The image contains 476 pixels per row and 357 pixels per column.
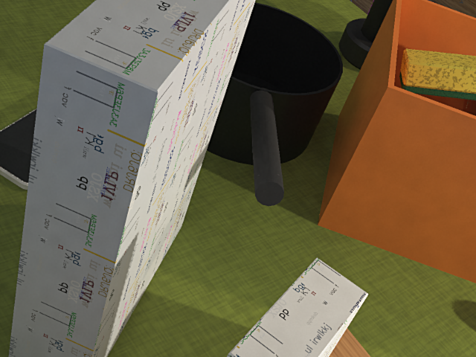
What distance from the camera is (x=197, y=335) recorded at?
56.5 centimetres

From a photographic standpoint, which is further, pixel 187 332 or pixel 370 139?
pixel 370 139

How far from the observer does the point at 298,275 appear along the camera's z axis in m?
0.643

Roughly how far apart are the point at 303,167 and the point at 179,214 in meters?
0.209

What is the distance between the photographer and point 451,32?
29.66 inches

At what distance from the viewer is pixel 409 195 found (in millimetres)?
653

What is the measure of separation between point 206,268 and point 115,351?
118 millimetres

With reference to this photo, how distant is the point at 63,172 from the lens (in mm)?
367

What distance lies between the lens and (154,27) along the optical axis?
1.173ft

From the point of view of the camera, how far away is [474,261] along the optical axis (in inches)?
26.94

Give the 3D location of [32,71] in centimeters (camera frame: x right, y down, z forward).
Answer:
(-21.7, -11.3, 75.1)

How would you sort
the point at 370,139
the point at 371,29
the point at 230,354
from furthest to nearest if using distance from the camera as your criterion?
the point at 371,29
the point at 370,139
the point at 230,354

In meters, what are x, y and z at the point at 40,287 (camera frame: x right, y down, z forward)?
(-0.119, 0.066, 0.430)

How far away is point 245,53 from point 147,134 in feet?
1.703

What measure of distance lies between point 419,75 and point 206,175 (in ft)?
0.736

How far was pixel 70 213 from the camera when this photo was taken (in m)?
0.384

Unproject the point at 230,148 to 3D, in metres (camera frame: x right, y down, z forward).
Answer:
(-0.008, -0.031, 0.724)

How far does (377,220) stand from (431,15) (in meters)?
0.232

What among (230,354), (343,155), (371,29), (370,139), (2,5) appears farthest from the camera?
(371,29)

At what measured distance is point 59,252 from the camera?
0.406 meters

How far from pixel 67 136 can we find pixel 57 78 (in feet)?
0.106

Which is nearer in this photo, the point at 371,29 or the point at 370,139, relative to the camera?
the point at 370,139

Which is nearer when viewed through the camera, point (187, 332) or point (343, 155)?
point (187, 332)
